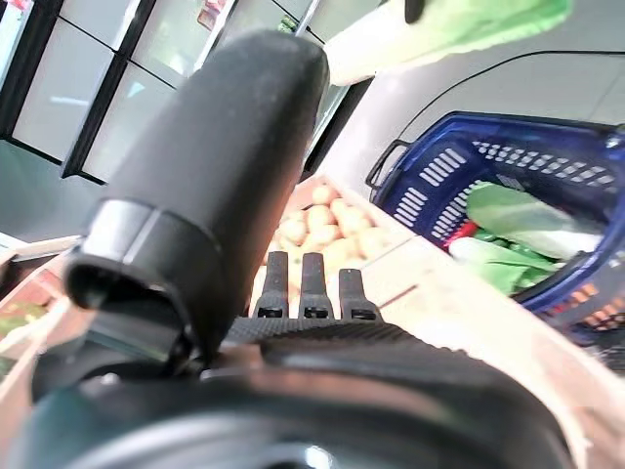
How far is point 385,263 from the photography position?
391mm

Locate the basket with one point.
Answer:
(493,187)

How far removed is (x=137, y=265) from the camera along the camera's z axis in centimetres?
4.8
